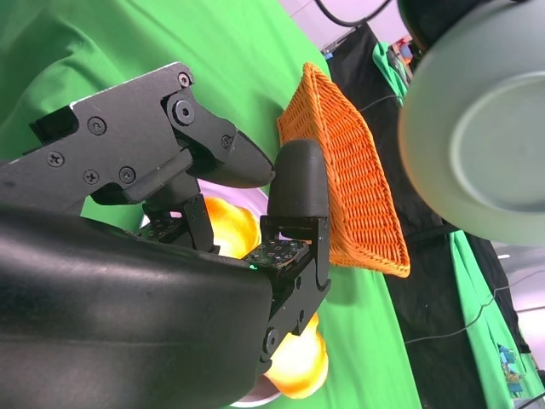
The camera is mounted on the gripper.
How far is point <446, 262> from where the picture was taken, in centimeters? Approximately 77.2 cm.
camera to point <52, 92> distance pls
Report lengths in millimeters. Approximately 226 mm.
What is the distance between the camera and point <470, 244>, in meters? Approximately 0.943 m.
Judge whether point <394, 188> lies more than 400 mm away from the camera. Yes.
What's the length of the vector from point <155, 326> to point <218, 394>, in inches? Approximately 1.3 in.
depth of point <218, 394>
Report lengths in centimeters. Approximately 9.2 cm.
